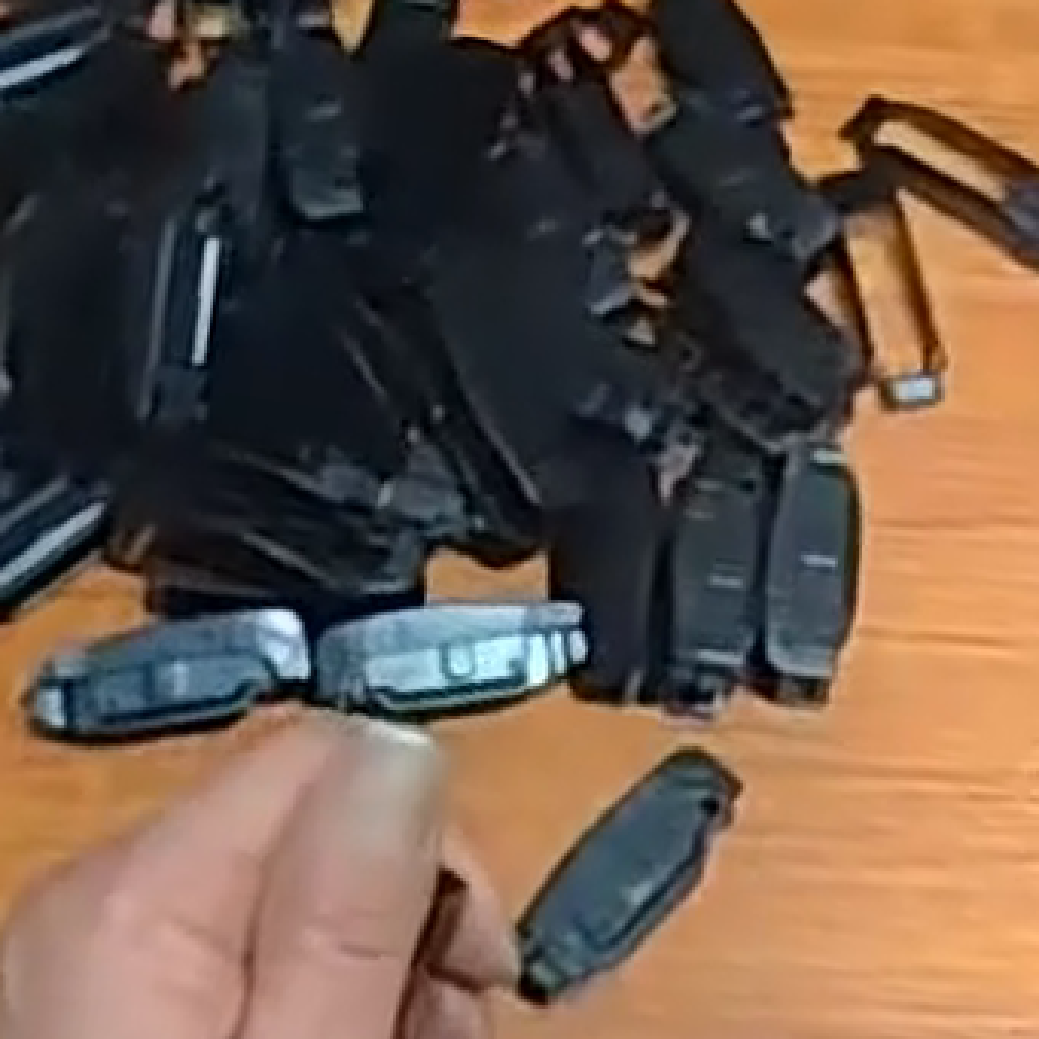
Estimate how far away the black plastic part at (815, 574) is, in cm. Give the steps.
Edge pixels: (820, 444), (801, 704)
Physical span ≈ 4.9 cm
Apparent span = √((820 - 801)² + (704 - 444)²) = 261 px
Focal length ≈ 2310 px
Distance = focal length × physical span / apparent span = 2310 × 4.9 / 261 = 43.4 cm
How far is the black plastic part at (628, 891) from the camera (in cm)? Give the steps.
Edge pixels: (730, 767), (516, 990)
Physical span ≈ 5.4 cm
Apparent span = √((730 - 516)² + (990 - 767)²) = 309 px
Distance = focal length × physical span / apparent span = 2310 × 5.4 / 309 = 40.4 cm
